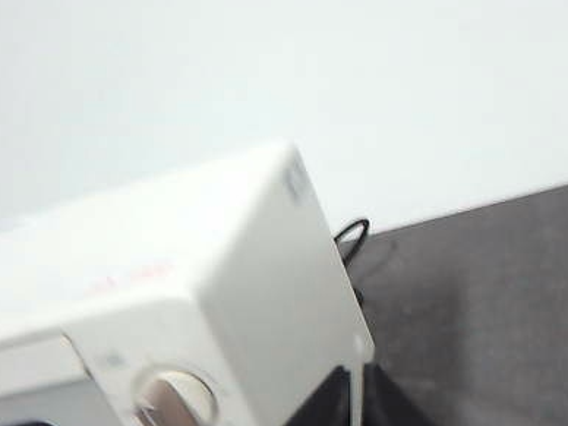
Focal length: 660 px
estimated depth of the point at column 270, row 384: 31.3 centimeters.
the point at column 292, row 111 observed depth: 73.3 centimeters.
depth of the point at column 324, row 186: 76.2 centimeters.
direct distance the point at column 270, row 384–the point at column 388, row 180: 46.4 centimeters.
lens-to-point at column 230, row 41 distance: 71.5 centimeters.
the point at column 415, row 381 z-depth: 49.5 centimeters.
